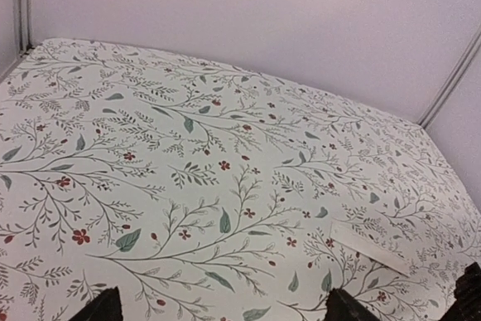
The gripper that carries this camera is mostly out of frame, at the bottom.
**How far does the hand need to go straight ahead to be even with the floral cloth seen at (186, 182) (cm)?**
about 23.9 cm

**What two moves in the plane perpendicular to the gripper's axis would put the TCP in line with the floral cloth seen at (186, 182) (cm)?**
left 4.7 cm / down 8.4 cm

